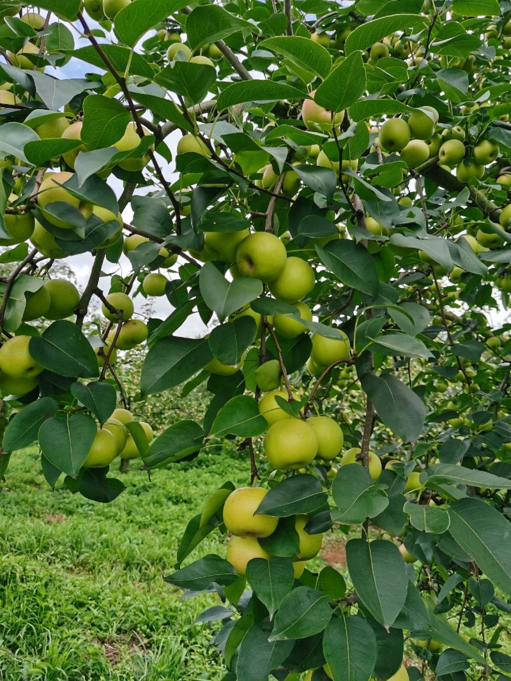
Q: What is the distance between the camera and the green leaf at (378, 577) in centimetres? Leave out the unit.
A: 75.7
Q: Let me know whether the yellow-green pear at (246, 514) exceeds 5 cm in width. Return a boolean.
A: True
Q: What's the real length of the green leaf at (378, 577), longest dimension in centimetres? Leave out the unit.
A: 9.4
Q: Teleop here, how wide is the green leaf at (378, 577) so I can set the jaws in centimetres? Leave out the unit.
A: 6.0
